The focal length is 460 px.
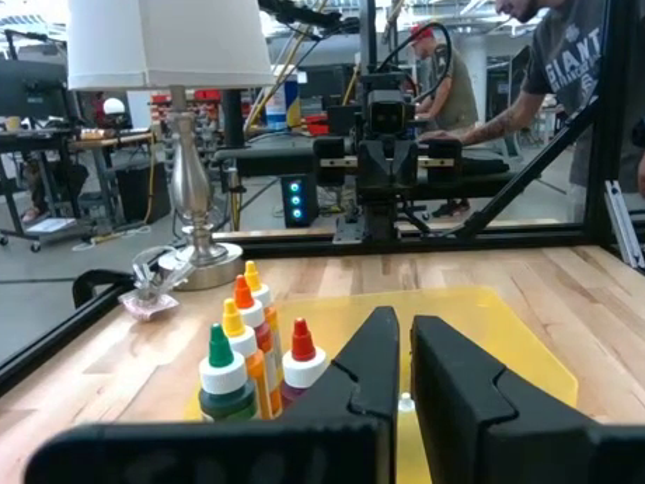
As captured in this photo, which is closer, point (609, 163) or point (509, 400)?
point (509, 400)

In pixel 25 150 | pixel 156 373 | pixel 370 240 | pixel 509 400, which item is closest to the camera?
pixel 509 400

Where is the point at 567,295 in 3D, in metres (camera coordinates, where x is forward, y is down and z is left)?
(0.455, 0.056, -0.259)

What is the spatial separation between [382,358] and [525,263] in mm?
523

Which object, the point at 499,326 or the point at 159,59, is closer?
the point at 499,326

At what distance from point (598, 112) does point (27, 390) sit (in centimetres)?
73.1

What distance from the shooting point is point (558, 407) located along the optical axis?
59 millimetres

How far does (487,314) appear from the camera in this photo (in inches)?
17.08

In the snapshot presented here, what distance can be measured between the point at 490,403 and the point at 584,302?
1.474 ft

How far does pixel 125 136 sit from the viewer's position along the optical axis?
3.412 m

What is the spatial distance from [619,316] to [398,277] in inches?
9.21

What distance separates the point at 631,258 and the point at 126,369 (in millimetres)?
571

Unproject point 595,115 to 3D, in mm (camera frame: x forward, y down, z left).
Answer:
(607, -179, -386)

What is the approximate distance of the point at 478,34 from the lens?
325.0 centimetres

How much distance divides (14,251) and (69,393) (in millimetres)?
3507

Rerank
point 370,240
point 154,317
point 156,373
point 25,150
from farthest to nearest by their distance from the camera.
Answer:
point 25,150 → point 370,240 → point 154,317 → point 156,373

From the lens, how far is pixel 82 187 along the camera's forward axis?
12.012 feet

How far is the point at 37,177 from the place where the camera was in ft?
11.768

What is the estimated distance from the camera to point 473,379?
68 mm

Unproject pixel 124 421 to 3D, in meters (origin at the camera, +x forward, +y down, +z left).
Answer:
(0.345, 0.132, 0.145)

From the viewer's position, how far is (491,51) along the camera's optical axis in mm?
3309

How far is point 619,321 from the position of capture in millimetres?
397
